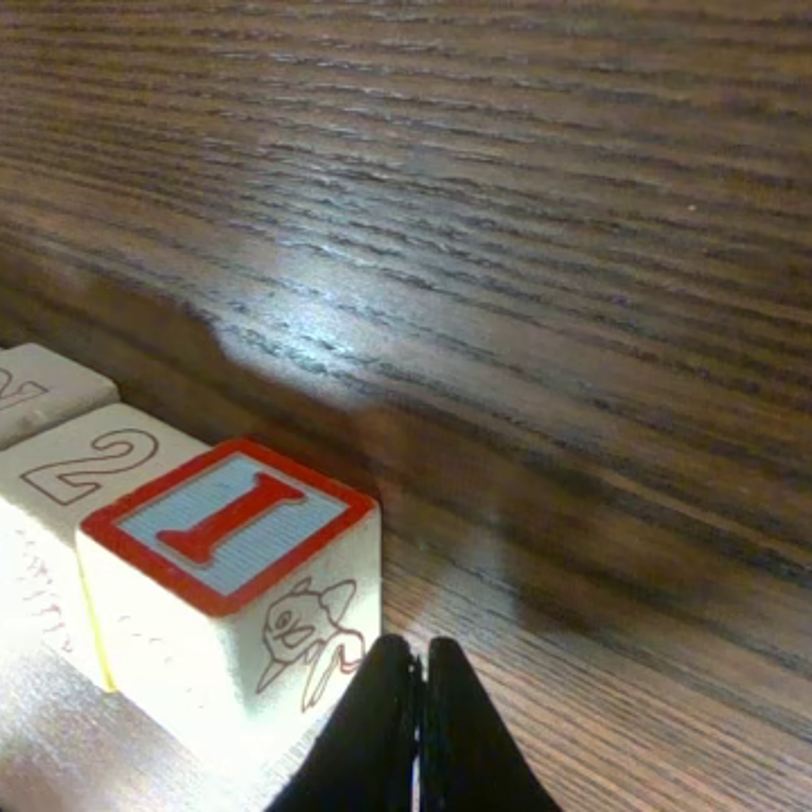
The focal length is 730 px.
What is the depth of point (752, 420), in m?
0.069
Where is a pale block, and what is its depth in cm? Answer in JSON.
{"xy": [71, 470], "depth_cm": 11.4}
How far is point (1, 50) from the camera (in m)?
0.120
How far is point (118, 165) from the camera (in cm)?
11.2
